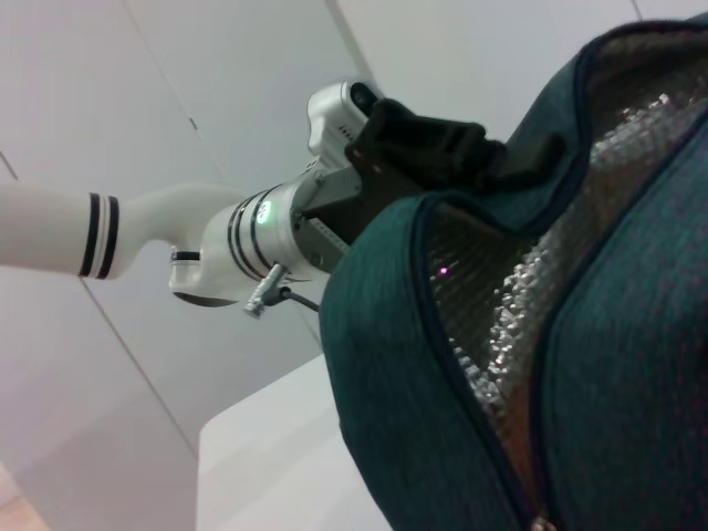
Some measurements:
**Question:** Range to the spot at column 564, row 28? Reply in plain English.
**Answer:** The camera sees the spot at column 564, row 28 at a depth of 0.78 m.

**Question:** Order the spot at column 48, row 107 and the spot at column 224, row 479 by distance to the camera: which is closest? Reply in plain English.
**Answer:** For the spot at column 48, row 107 versus the spot at column 224, row 479, closer to the camera is the spot at column 224, row 479.

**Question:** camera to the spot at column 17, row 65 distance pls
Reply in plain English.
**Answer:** The estimated depth of the spot at column 17, row 65 from the camera is 1.34 m.

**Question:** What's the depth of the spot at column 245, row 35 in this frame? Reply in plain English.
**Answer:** As far as I can tell, the spot at column 245, row 35 is 1.39 m from the camera.

